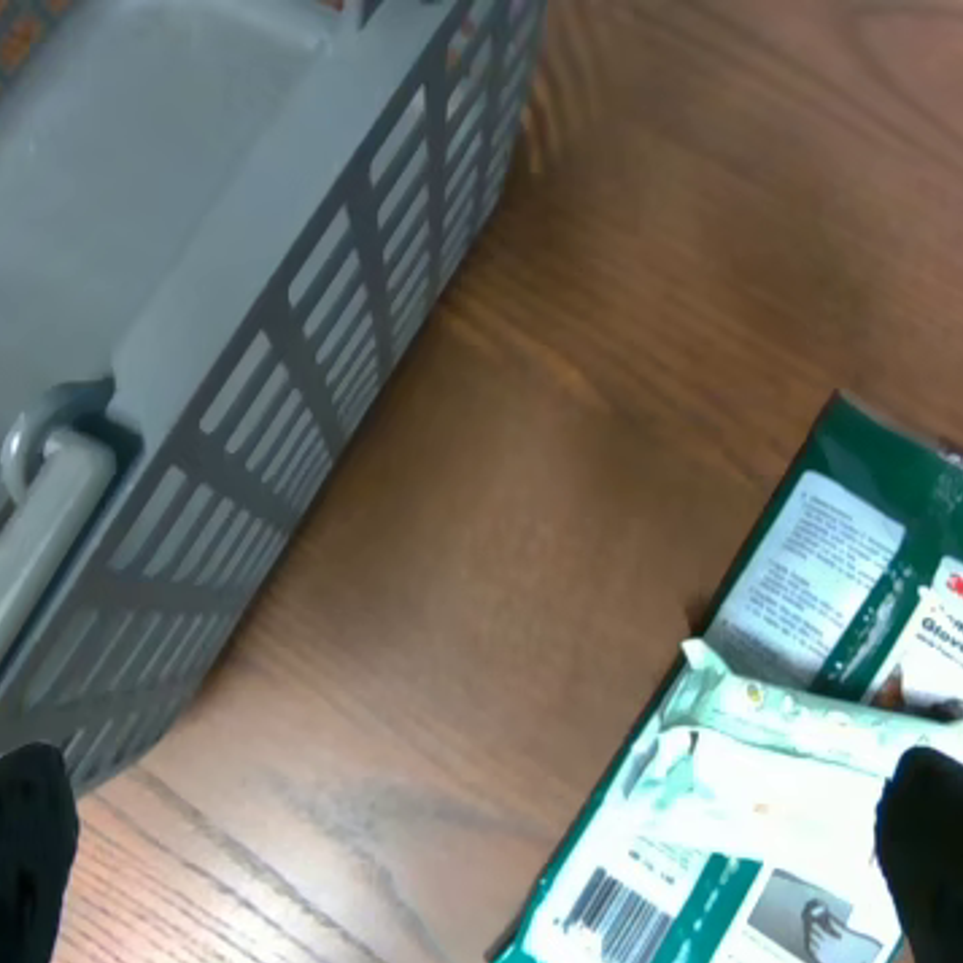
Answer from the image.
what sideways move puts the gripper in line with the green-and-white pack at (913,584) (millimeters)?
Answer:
194 mm to the right
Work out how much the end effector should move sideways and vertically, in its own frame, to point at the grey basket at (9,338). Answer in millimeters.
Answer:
213 mm to the left; 44 mm down
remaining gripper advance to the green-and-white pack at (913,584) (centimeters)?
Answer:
approximately 25.3 cm
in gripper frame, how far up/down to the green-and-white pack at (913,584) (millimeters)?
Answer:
134 mm down
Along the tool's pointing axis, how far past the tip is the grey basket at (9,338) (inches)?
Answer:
approximately 12.6 in
